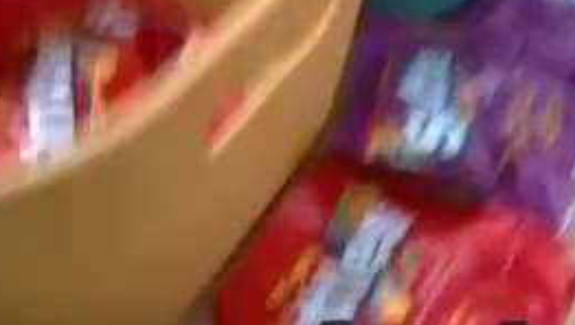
The distance between the lens and the spot at pixel x=31, y=167 is 87 mm.
Ranking the spot at pixel x=286, y=69 and the spot at pixel x=73, y=38 by depth, the farther comes out as the spot at pixel x=73, y=38.
Depth-wise, of the spot at pixel x=192, y=196 and the red packet at x=398, y=306, the nearer is the spot at pixel x=192, y=196.
Looking through the camera, the spot at pixel x=198, y=124 is about 108 mm away.
As the crow flies, the spot at pixel x=198, y=124 to the red packet at x=398, y=306 is 68 mm.
